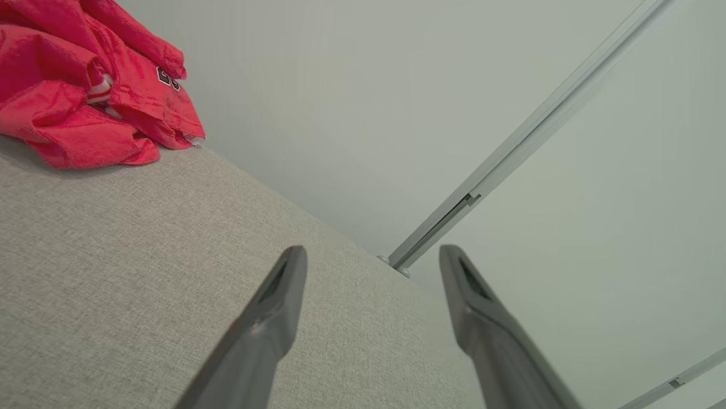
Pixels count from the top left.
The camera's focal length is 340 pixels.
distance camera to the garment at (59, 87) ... 25 centimetres
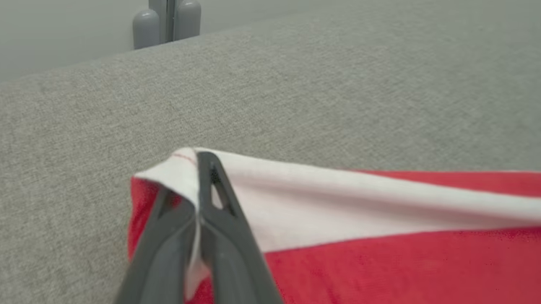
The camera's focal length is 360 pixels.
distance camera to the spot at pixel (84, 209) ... 13 centimetres
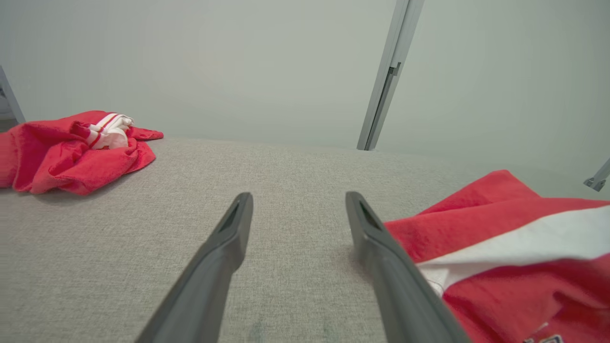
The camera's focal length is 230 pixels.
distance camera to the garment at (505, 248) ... 15 centimetres
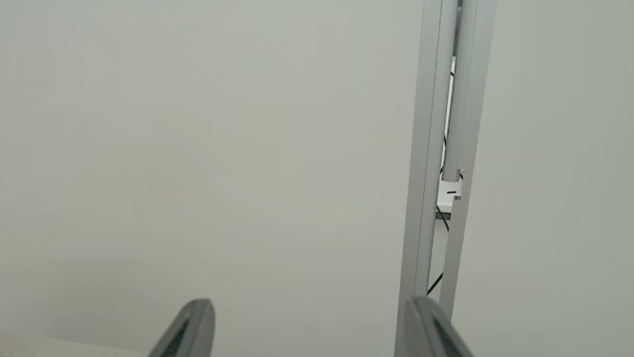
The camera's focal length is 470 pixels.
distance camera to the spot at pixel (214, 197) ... 61 centimetres
